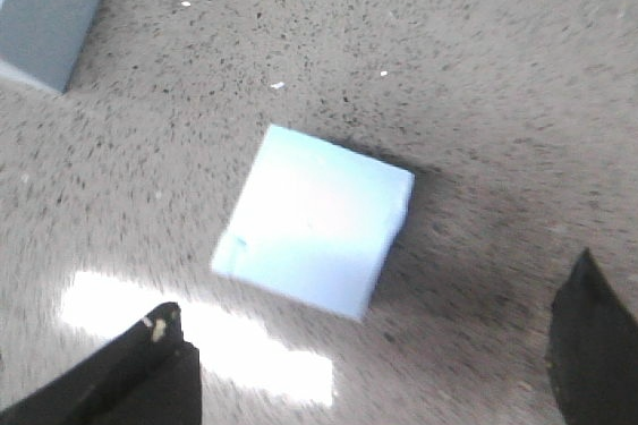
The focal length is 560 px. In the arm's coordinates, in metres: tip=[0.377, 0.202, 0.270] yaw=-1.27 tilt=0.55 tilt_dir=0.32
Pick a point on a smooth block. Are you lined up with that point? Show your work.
Smooth block: at (321, 210)
Spot straight below the gripper: (375, 314)
Offset right in the picture ≈ -0.019 m
Offset up in the picture ≈ 0.040 m
Picture right, in the arm's axes = (cos(yaw), sin(yaw)) = (cos(-1.27), sin(-1.27)) = (0.296, -0.955)
Picture up, in the arm's axes = (-sin(yaw), cos(yaw)) = (0.955, 0.296)
Move = offset right * picture right + offset up * picture up = -0.019 * (0.296, -0.955) + 0.040 * (0.955, 0.296) = (0.033, 0.030) m
New position = tip + move = (0.377, 0.202) + (0.033, 0.030) = (0.410, 0.232) m
Distance to move = sqrt(0.033^2 + 0.030^2) = 0.045 m
Lined up (within 0.02 m)? 0.045 >= 0.02, so no
